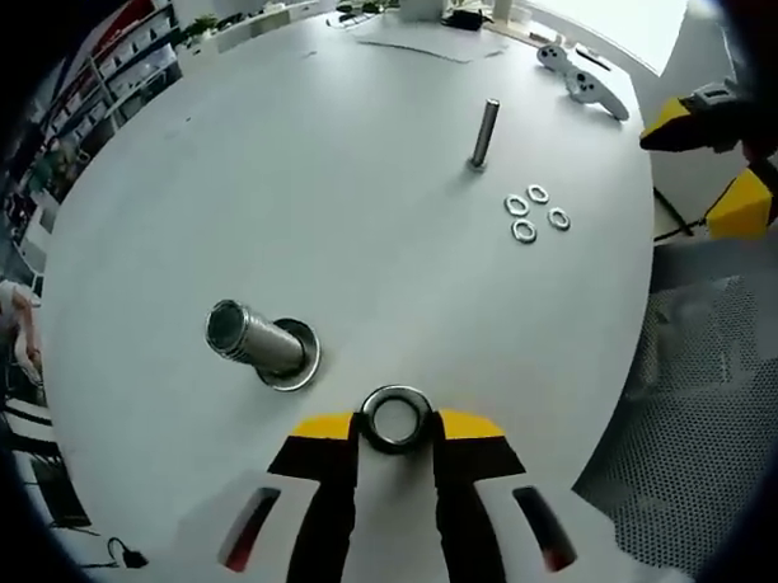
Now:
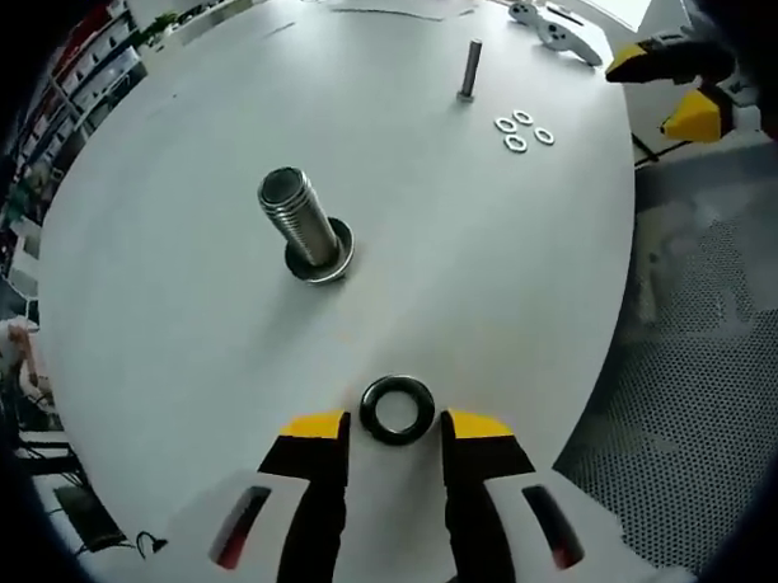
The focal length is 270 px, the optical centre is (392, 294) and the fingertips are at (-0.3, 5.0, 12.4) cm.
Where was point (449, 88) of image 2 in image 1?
[461, 152]
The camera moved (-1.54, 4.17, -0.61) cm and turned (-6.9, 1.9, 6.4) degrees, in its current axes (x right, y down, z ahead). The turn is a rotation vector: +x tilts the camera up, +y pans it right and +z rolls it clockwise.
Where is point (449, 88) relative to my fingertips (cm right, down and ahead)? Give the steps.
Match in image 1: (461, 152)
Lens distortion: too large to triangulate
Depth ≈ 18.8 cm
Right of the camera ≈ 5.2 cm
Down from the camera ≈ -18.8 cm
From the fingertips = (right, down, depth) − fingertips = (5.2, -18.8, 18.8) − (-0.3, 5.0, 12.4) = (5.5, -23.8, 6.4) cm
If I closed now, would that point be between the fingertips? no
